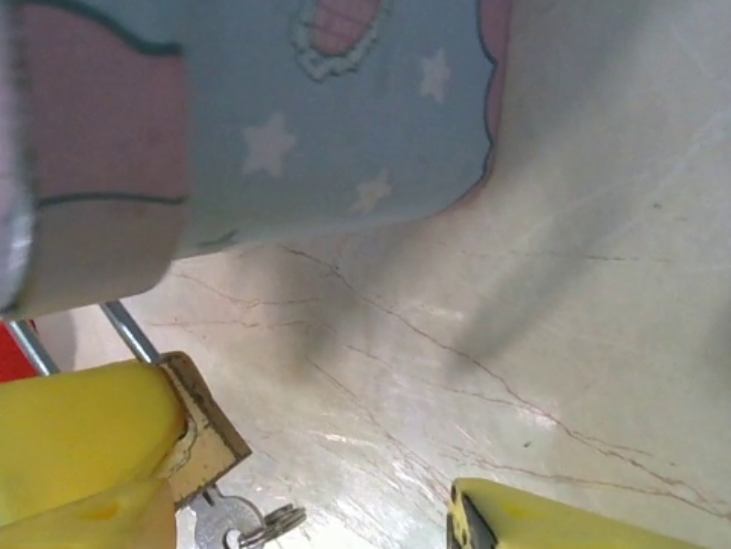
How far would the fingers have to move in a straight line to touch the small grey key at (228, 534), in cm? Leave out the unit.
3

